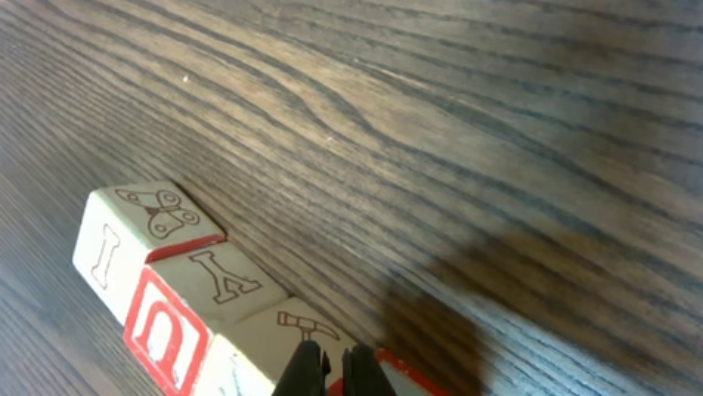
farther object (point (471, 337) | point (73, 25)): point (73, 25)
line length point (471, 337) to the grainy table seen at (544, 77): 6 cm
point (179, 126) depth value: 16 cm
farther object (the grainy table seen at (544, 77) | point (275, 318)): point (275, 318)
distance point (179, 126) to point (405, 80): 8 cm
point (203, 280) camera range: 13 cm
